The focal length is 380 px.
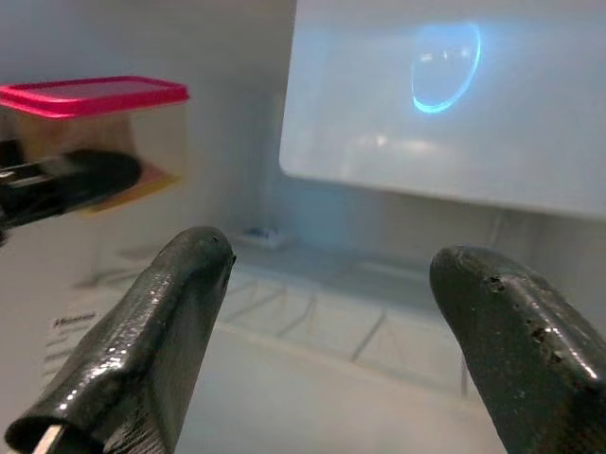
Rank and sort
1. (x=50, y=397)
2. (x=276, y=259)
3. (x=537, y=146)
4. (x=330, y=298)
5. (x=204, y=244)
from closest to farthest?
1. (x=50, y=397)
2. (x=204, y=244)
3. (x=537, y=146)
4. (x=330, y=298)
5. (x=276, y=259)

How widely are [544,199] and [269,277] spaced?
0.232 meters

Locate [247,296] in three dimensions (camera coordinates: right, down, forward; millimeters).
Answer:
(-44, 59, 304)

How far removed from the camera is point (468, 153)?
18.8 centimetres

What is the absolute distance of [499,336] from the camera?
0.074 metres

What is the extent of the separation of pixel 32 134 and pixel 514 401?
0.249 meters

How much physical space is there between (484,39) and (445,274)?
5.48 inches

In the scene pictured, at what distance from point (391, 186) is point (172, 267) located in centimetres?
15.3

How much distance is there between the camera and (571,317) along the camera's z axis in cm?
6.5

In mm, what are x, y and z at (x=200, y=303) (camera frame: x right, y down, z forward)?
(-21, 17, 79)

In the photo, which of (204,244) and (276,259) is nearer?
(204,244)

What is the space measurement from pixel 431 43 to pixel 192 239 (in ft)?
0.535

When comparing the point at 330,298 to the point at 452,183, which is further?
the point at 330,298

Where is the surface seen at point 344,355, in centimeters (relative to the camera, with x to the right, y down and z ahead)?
(2.5, 8.2, 23.4)

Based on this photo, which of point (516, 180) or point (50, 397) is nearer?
point (50, 397)

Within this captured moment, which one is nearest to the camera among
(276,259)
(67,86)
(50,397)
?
(50,397)

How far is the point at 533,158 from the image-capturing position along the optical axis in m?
0.177

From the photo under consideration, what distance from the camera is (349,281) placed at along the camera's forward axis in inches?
14.60

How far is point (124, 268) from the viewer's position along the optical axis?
0.322 m

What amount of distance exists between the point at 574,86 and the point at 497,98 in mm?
30

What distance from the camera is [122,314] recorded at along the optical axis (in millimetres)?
64

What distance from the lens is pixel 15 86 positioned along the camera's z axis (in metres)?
0.220

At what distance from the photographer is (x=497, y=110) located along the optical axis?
0.181 meters
